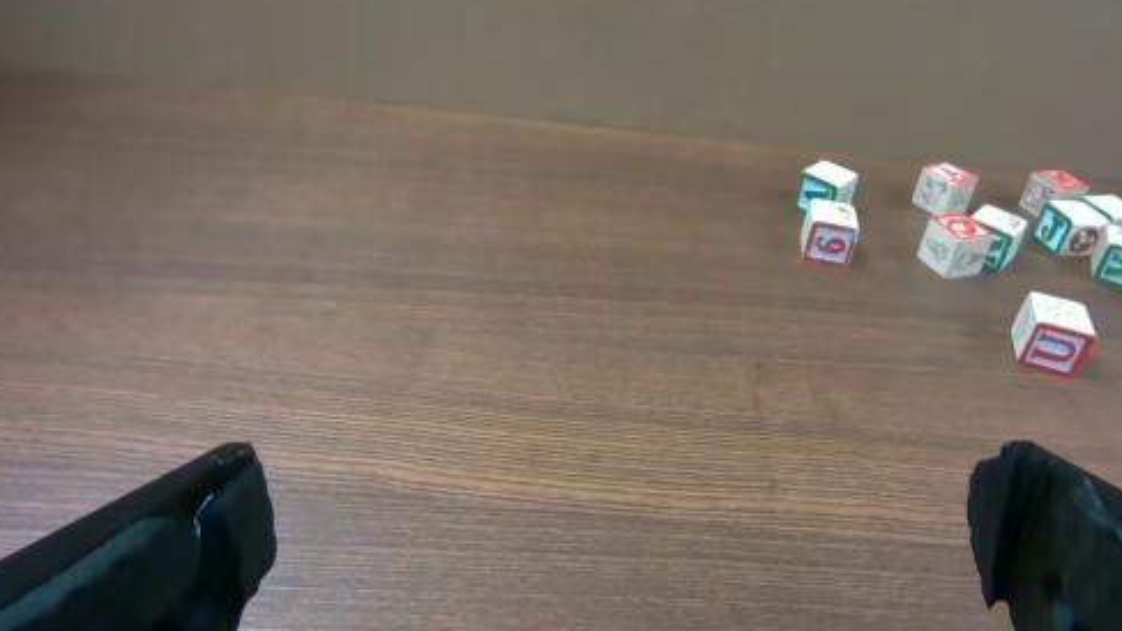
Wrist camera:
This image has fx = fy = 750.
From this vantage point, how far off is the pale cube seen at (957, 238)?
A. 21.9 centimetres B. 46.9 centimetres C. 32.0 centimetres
B
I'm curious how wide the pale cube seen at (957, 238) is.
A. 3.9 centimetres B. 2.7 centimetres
A
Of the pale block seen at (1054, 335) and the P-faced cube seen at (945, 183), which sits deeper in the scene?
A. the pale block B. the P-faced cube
B
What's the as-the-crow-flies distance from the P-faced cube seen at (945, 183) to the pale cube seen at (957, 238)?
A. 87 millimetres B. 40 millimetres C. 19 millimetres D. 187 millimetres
A
